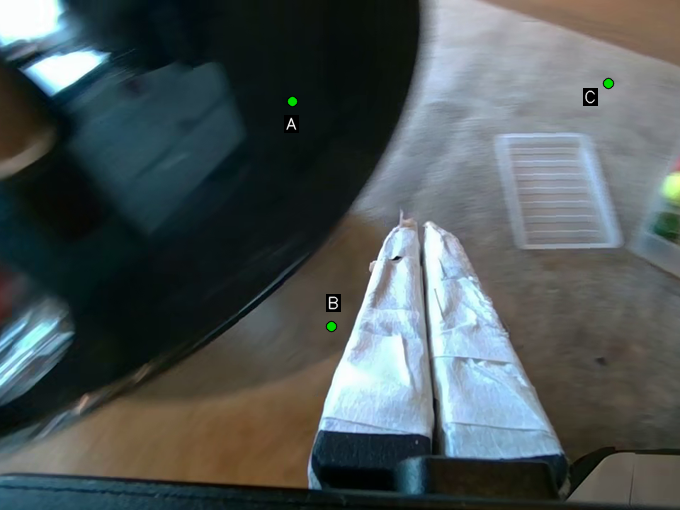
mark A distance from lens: 44.4 cm
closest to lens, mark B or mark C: Mark B
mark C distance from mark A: 92.7 cm
